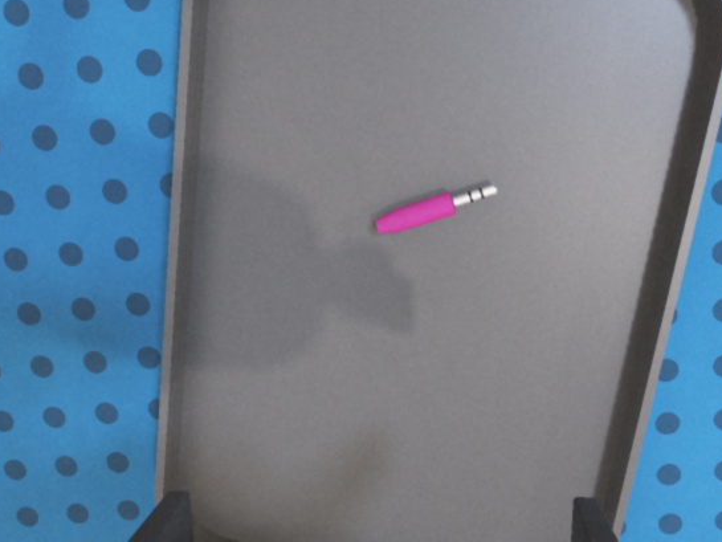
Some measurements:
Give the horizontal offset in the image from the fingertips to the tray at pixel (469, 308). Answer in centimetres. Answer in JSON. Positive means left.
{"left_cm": -2}
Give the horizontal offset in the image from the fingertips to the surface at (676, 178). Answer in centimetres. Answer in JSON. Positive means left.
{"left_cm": -8}
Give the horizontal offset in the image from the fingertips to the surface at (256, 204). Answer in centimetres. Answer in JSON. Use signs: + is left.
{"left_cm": 5}
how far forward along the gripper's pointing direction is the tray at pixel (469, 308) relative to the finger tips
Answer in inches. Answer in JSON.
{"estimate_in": 4}
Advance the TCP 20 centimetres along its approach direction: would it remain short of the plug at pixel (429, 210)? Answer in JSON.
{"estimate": false}
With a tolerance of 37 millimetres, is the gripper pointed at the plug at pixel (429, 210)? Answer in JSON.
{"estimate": false}
